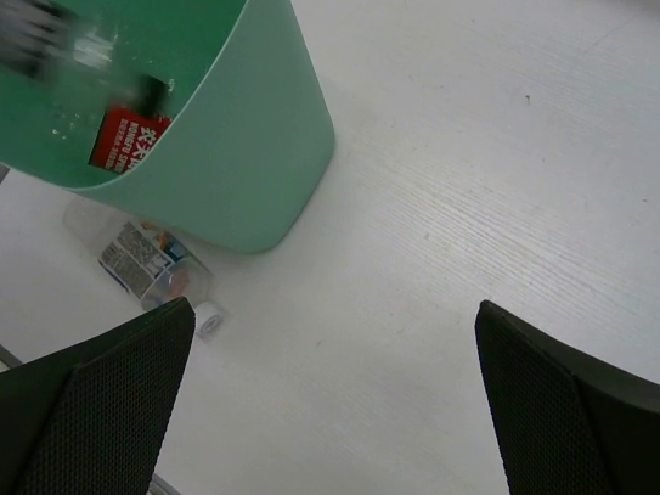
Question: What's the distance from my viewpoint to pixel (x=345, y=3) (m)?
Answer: 0.552

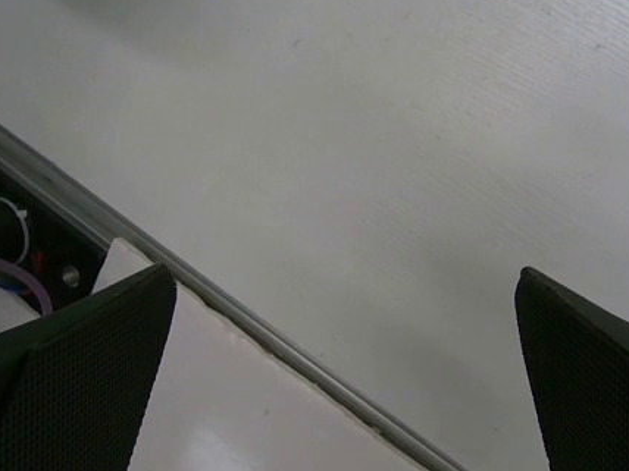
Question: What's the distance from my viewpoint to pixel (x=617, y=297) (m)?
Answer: 0.352

